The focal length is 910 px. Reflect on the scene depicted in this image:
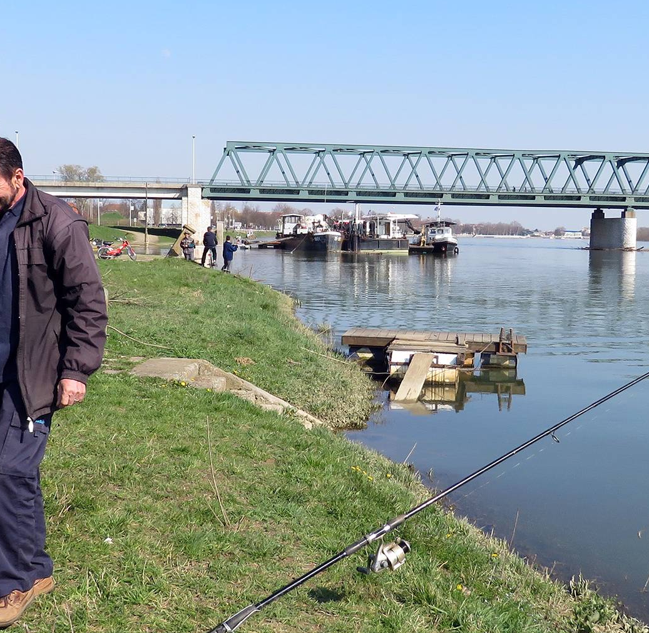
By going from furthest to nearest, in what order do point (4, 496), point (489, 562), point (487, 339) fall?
point (487, 339), point (489, 562), point (4, 496)

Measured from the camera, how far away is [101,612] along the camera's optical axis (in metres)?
4.43

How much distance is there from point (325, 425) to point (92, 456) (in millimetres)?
4960

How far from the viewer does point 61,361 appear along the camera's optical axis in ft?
13.8

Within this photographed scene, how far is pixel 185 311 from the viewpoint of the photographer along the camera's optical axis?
62.5 feet

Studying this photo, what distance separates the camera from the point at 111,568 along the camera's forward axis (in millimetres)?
4969

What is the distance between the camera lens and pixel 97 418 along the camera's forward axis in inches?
336

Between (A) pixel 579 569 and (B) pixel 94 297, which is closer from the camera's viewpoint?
(B) pixel 94 297

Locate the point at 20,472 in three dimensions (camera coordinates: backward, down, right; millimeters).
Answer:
(-4103, 707, -1374)

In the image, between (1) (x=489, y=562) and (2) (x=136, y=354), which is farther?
(2) (x=136, y=354)

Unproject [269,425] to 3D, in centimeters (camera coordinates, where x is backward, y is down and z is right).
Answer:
(-943, 113, -57)

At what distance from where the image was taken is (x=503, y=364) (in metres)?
20.4

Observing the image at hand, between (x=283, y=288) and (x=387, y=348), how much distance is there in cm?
2118

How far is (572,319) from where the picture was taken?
3249 centimetres

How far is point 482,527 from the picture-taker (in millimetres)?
9290

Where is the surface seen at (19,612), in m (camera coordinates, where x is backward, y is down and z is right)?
(-4.21, 1.37, -1.41)

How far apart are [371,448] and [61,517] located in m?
7.12

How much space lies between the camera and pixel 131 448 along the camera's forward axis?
7.52 m

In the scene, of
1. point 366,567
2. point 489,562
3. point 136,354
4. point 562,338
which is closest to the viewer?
point 366,567

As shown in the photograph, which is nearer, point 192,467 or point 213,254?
point 192,467

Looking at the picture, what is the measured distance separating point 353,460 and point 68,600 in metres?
4.61

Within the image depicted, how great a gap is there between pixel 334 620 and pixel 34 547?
158 cm

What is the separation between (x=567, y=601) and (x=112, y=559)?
10.9 feet
